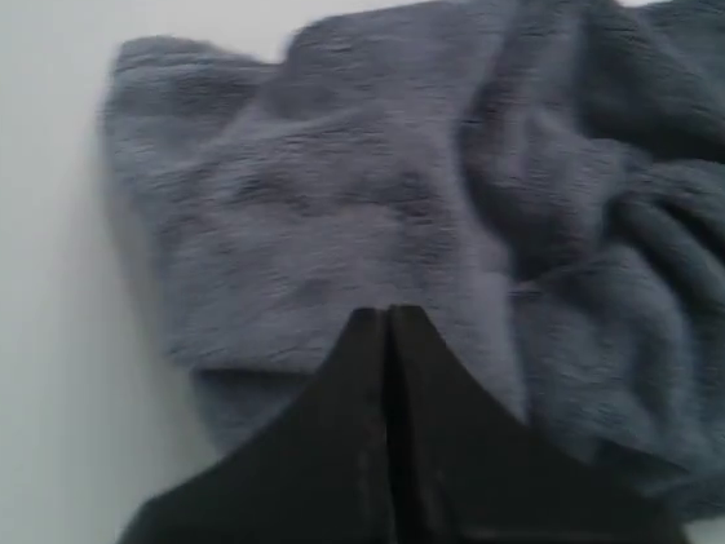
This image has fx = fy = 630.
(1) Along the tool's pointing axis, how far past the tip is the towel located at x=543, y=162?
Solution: That'd be 125 millimetres.
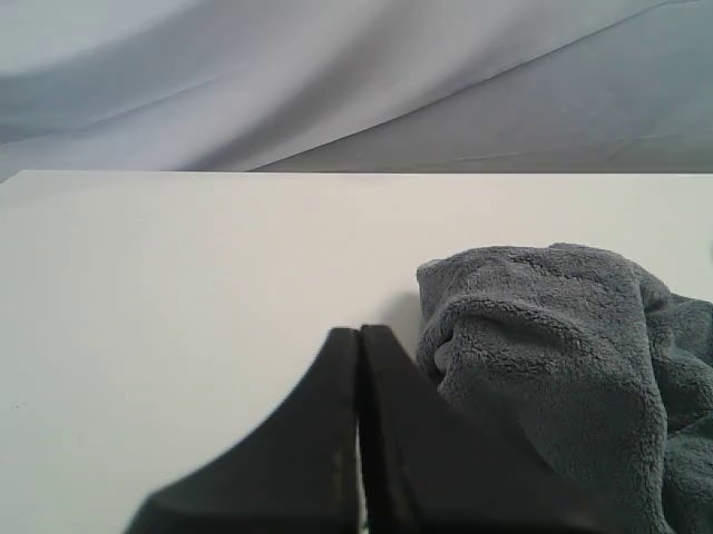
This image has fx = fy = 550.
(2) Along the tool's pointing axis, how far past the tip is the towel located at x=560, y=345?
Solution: That'd be 135 millimetres.
